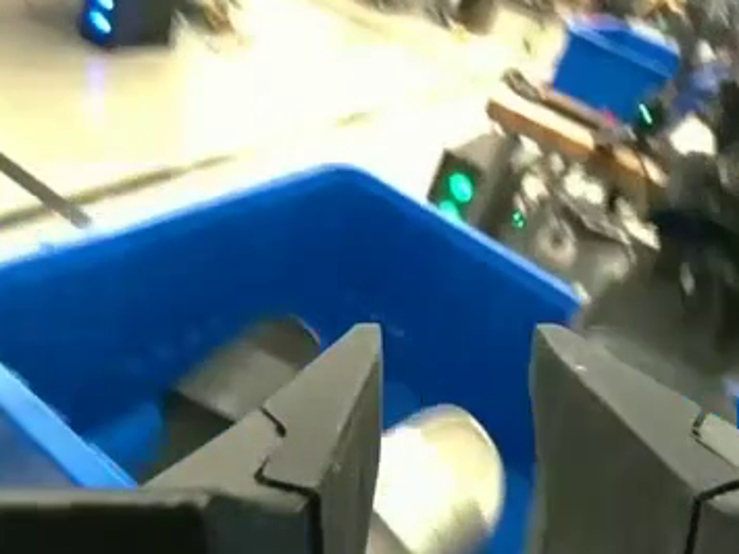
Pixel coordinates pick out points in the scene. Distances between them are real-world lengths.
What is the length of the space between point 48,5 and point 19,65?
2.748ft

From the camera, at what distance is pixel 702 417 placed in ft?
0.234

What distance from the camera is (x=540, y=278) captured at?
0.624 metres

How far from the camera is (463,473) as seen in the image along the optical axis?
20.04 inches

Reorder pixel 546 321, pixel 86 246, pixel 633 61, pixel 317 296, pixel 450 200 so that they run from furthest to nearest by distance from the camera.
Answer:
pixel 450 200, pixel 633 61, pixel 317 296, pixel 546 321, pixel 86 246

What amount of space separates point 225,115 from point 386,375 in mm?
2708

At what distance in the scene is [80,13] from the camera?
343.4 cm

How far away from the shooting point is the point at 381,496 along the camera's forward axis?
1.536 feet

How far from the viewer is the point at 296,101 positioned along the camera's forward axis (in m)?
3.608

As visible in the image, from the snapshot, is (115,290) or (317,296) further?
(317,296)

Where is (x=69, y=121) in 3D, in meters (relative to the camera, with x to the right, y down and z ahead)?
(-1.211, -0.630, 2.765)

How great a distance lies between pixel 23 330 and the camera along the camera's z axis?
1.496 ft

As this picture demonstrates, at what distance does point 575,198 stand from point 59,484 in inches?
115.71

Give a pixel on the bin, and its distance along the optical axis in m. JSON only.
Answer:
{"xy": [155, 280], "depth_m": 0.543}

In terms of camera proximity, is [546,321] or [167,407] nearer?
[167,407]

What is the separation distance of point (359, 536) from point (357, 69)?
174.42 inches

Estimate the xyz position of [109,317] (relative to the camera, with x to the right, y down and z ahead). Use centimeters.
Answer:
(-19.4, 3.0, 51.7)

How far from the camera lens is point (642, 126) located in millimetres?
1880
